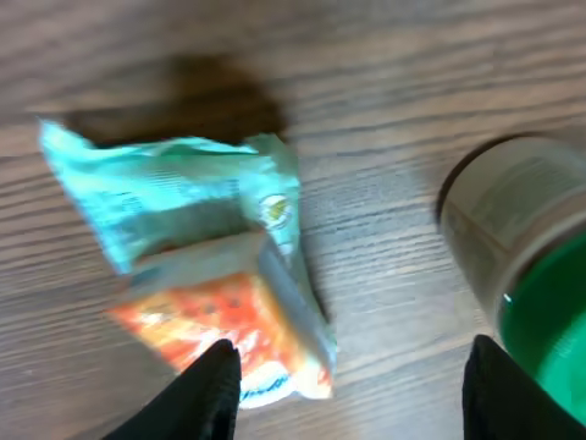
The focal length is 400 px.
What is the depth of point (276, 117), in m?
0.144
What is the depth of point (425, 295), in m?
0.201
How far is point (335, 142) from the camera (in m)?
0.152
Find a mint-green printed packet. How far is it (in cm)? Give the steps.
Position in the image: (167, 194)
Edge pixels: (73, 199), (297, 213)
Span in the image = √((297 - 73)² + (213 - 199)²) = 224 px
True span ≈ 7.1 cm
Distance = focal length × true span / span in the image = 400 × 7.1 / 224 = 12.7 cm
